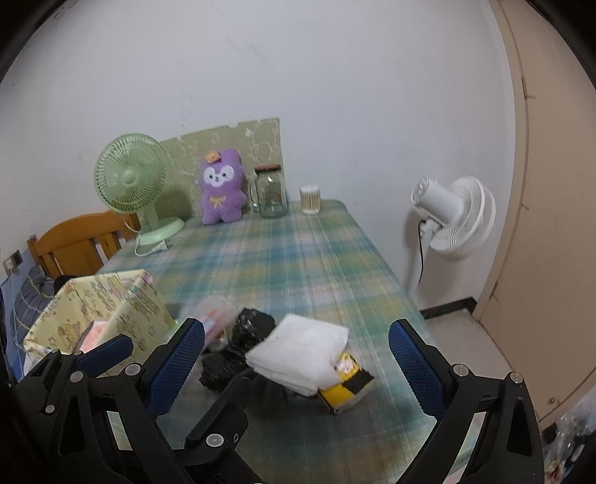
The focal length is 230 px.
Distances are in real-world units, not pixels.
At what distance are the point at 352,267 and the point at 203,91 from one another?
66.1cm

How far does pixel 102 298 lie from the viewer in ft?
0.856

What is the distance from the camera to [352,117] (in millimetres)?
605

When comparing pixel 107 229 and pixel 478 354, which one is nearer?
pixel 107 229

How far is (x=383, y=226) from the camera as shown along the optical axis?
80.2 centimetres

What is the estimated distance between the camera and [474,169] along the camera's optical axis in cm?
68.7

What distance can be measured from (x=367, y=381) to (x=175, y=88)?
0.849m

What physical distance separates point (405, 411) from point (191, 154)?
79.7cm

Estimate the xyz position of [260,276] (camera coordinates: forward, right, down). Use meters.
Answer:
(0.397, -0.063, 0.034)

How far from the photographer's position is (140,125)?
0.542 metres

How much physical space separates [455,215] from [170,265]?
78.3cm

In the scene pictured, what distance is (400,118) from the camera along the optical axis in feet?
1.979

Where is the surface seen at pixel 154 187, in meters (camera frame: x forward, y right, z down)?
(0.504, -0.377, -0.185)

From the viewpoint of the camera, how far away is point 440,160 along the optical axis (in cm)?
67.6

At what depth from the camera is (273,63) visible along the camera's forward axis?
19.70 inches

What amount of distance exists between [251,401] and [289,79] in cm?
75.7

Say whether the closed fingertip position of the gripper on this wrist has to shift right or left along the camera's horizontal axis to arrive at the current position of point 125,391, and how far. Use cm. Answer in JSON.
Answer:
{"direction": "left", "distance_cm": 5.9}

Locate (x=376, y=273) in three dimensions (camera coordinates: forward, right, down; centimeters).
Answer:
(37.1, 13.6, 2.7)

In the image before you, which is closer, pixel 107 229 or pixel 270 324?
pixel 270 324

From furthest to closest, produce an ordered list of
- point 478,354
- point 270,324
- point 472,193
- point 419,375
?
point 478,354 > point 472,193 > point 270,324 > point 419,375

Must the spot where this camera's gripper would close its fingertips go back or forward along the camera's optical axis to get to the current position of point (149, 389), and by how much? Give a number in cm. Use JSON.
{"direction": "back", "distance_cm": 7.1}

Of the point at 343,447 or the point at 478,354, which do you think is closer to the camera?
the point at 343,447

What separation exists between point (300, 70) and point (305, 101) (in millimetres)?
109

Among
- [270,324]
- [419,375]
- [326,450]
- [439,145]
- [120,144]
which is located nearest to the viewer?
[419,375]

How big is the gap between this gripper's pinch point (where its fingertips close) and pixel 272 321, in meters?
0.132

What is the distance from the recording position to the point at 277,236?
524mm

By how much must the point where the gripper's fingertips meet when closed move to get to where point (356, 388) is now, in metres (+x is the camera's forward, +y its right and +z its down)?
(0.051, 0.054, 0.084)
